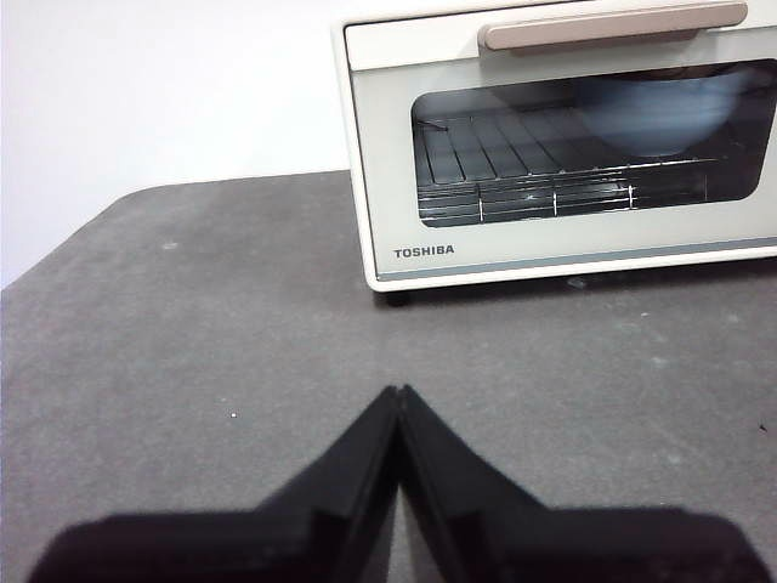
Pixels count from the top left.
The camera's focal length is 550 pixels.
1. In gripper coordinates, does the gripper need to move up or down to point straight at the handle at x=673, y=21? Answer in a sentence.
For pointing at the handle at x=673, y=21, the required vertical shift in the tool frame is up.
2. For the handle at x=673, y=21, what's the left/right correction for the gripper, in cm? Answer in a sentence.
The lateral offset of the handle at x=673, y=21 from the gripper fingertips is 14.1 centimeters to the right.
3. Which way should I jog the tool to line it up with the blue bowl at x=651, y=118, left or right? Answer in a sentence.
With the gripper as reference, the blue bowl at x=651, y=118 sits to the right.
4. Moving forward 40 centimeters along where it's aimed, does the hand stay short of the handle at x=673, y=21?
no
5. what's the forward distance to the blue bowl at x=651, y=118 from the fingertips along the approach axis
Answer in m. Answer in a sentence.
Counting only the direction the gripper points, the blue bowl at x=651, y=118 is ahead of the jaw tips by 0.250 meters.
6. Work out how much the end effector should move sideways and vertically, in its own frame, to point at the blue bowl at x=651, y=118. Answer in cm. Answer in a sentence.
Aligning the claw with the blue bowl at x=651, y=118 in the gripper frame takes 15.4 centimeters to the right and 5.2 centimeters up.
